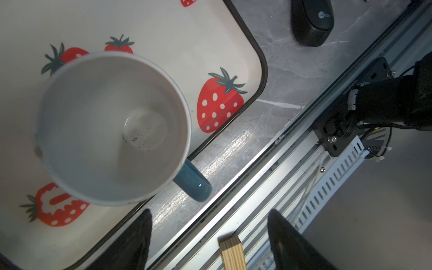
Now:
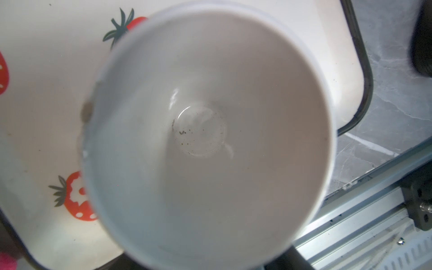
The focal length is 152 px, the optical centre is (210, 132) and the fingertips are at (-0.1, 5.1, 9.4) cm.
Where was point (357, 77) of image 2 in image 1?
[254, 57]
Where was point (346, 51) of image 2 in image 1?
[242, 40]
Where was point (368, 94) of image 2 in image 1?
[265, 67]
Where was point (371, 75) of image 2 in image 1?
[262, 53]
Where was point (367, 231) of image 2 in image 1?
[298, 170]
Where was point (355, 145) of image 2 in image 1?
[271, 107]
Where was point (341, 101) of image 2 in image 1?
[249, 78]
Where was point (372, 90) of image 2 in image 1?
[267, 64]
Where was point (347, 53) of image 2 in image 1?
[243, 41]
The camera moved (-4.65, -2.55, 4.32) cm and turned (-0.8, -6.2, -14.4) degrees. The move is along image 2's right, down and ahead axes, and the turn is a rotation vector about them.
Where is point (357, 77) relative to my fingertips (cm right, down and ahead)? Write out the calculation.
Match in image 1: (254, 57)
Lens distortion: small
Corrected for the turn = (254, 57) rotated by (0.8, 6.2, 14.4) degrees = (291, 67)
Disparity in x = 291 - 357 = -66 px
Pixels from centre = 291 - 210 = 81 px
Depth = (focal length * move right - pixels from centre * move ahead) / disparity = (152 * (-4.65) - 81 * 4.32) / (-66) = (-706.8 - 349.92) / (-66) = -1056.72 / (-66) = 16.0 cm
Right of the camera ~ 15.5 cm
Down from the camera ~ -5.5 cm
From the fingertips = (right, down, depth) - fingertips = (15.5, -5.5, 16.0) - (-0.1, 5.1, 9.4) = (15.6, -10.6, 6.6) cm
Between the fingers? no
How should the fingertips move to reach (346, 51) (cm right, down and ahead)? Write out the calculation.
Match in image 1: (242, 40)
Lens distortion: small
Corrected for the turn = (242, 40) rotated by (0.8, 6.2, 14.4) degrees = (283, 47)
Disparity in x = 283 - 346 = -63 px
Pixels from centre = 283 - 210 = 73 px
Depth = (focal length * move right - pixels from centre * move ahead) / disparity = (152 * (-4.65) - 73 * 4.32) / (-63) = (-706.8 - 315.36) / (-63) = -1022.16 / (-63) = 16.2 cm
Right of the camera ~ 14.5 cm
Down from the camera ~ -8.1 cm
From the fingertips = (right, down, depth) - fingertips = (14.5, -8.1, 16.2) - (-0.1, 5.1, 9.4) = (14.6, -13.2, 6.8) cm
Between the fingers? no
